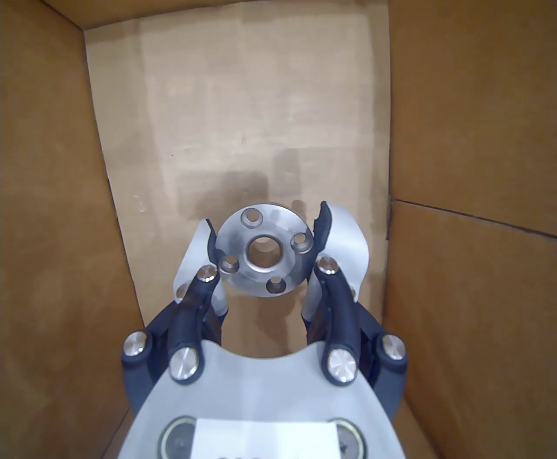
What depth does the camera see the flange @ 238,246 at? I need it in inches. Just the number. 4.3
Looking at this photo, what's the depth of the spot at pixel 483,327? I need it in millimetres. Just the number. 87
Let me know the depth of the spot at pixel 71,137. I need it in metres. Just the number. 0.124
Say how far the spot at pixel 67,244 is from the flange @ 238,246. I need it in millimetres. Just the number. 106
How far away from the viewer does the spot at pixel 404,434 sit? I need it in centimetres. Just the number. 12.7
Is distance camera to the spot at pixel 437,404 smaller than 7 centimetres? No
